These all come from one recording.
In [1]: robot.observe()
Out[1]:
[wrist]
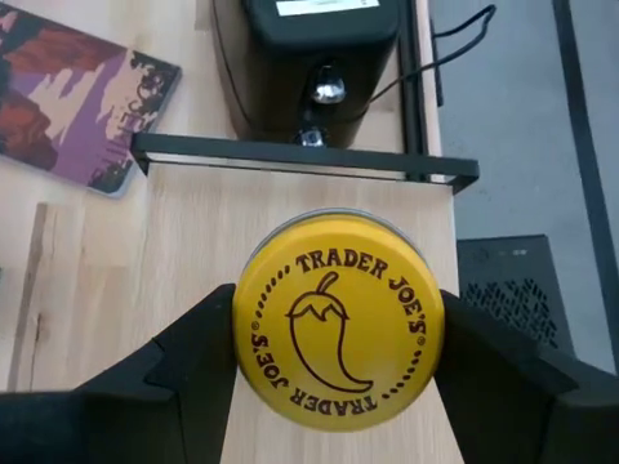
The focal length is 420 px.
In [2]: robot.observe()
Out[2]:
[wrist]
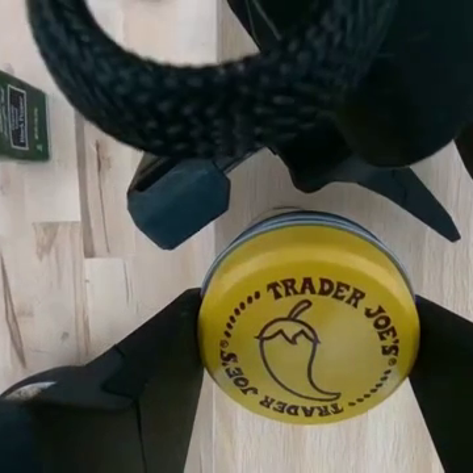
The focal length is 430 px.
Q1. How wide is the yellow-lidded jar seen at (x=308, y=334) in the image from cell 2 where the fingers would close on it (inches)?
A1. 1.8 inches.

